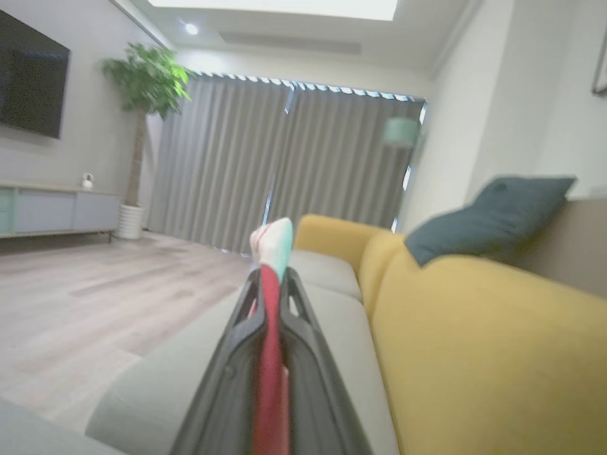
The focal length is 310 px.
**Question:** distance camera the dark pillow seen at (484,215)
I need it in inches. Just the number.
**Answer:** 39.2

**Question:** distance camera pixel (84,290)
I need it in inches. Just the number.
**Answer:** 64.9

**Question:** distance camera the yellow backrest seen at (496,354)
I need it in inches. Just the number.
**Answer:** 17.1

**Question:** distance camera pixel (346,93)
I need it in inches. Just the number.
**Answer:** 144.1

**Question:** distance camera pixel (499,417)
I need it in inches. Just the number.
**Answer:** 15.2

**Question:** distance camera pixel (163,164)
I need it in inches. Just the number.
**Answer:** 153.5

